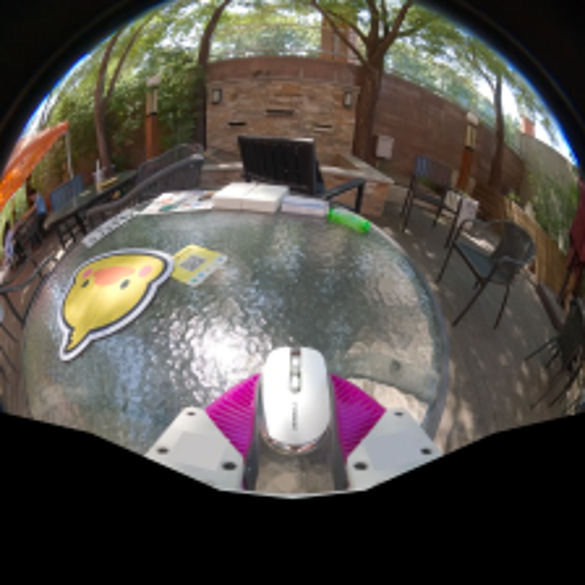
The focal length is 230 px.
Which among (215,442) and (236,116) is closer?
(215,442)

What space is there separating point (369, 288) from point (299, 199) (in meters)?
0.29

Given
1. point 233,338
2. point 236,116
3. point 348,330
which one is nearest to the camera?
point 233,338

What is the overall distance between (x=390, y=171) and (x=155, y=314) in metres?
4.80

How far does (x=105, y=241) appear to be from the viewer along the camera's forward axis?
1.210 feet

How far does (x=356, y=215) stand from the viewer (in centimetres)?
45.5

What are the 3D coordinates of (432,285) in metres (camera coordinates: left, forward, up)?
(-1.070, 1.522, 0.045)

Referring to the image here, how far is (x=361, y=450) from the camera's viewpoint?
0.227ft

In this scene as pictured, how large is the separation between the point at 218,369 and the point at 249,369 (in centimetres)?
3.1

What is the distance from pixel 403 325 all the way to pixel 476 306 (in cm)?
176.4

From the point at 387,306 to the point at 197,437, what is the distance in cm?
27.4

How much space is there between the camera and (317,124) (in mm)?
3094

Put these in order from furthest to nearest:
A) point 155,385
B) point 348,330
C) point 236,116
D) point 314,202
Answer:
point 236,116 > point 314,202 > point 348,330 > point 155,385

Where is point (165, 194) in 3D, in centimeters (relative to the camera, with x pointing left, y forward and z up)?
(38.3, 56.6, 29.4)

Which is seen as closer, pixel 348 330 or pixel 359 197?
pixel 348 330

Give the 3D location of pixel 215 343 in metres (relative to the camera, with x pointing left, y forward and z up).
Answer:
(0.081, 0.225, -0.054)

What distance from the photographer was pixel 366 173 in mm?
2210

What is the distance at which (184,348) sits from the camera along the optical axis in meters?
0.21

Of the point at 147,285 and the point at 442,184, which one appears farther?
the point at 442,184

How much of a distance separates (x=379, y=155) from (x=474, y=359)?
154.22 inches

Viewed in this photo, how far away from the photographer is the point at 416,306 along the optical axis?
0.29 m

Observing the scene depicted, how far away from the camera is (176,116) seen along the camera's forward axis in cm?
235.4

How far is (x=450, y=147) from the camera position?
3.19 m
